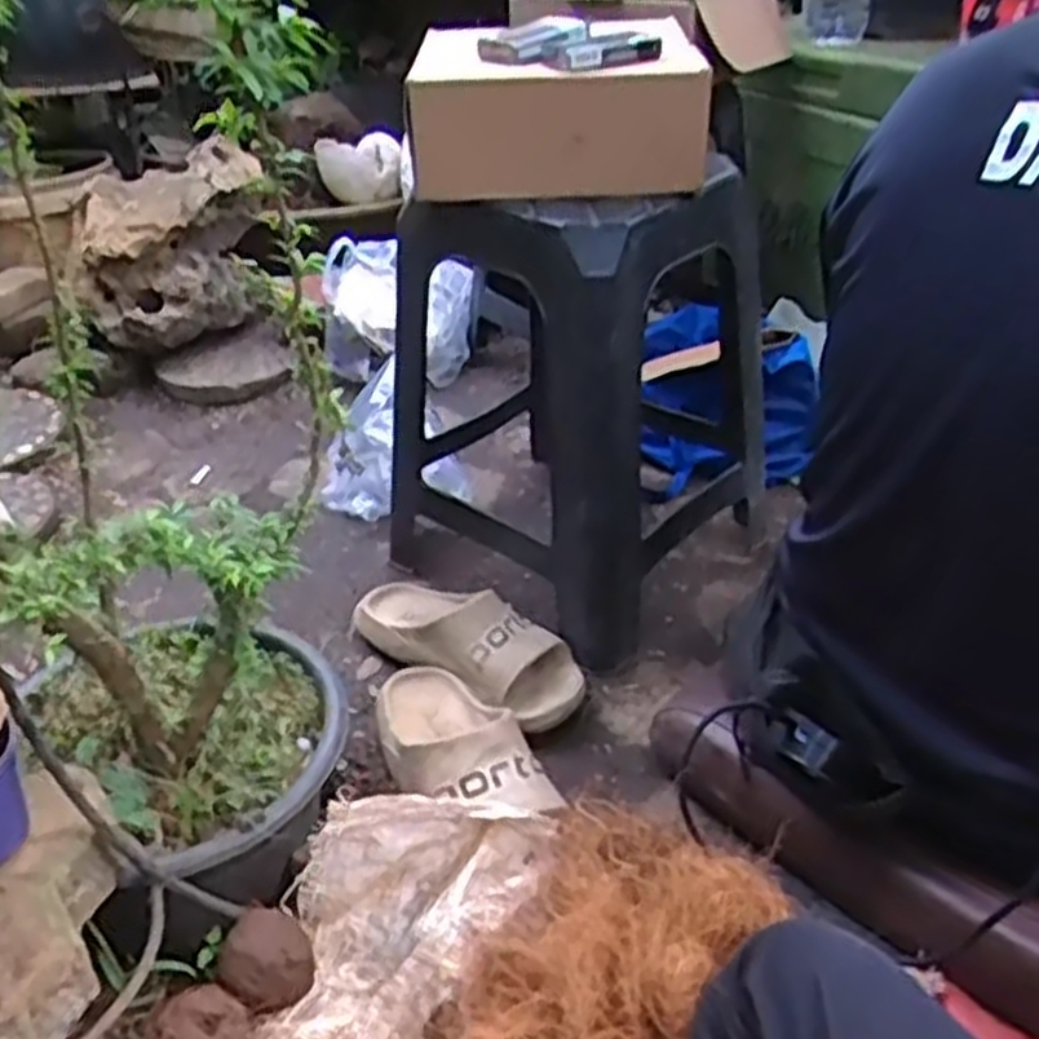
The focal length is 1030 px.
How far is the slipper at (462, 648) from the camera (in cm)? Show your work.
Opposite edges: (370, 590), (579, 705)
Physical size parallel to the image plane ≈ 24.1 cm
Size in pixels = sqrt((579 - 370)^2 + (705 - 590)^2) = 239 px
Distance from the camera = focal length * physical size / size in pixels = 1030 * 24.1 / 239 = 103.9 cm
